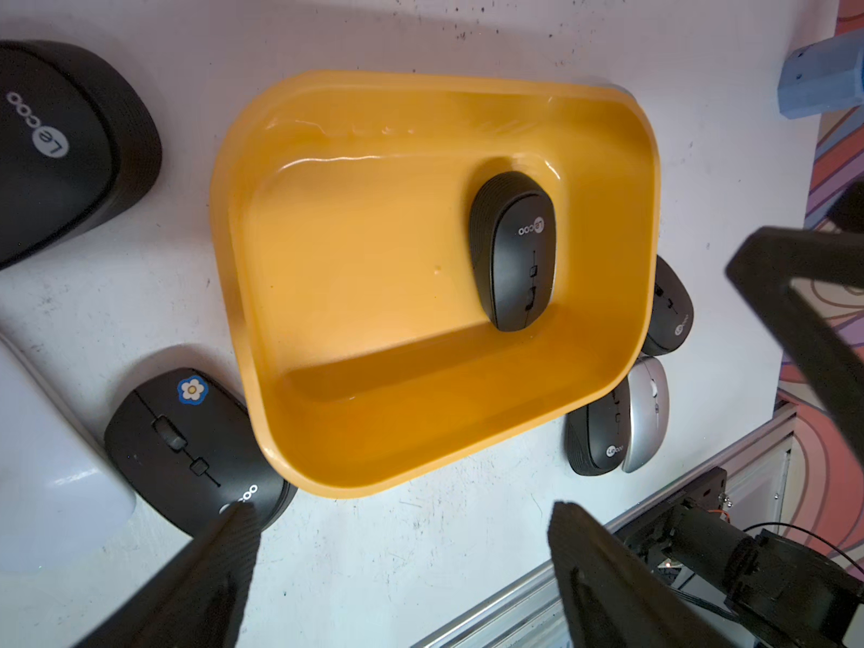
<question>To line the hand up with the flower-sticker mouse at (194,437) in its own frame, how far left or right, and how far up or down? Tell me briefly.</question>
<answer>Go 9.6 cm left and 3.4 cm down.</answer>
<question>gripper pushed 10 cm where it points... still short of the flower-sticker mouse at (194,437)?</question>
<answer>No</answer>
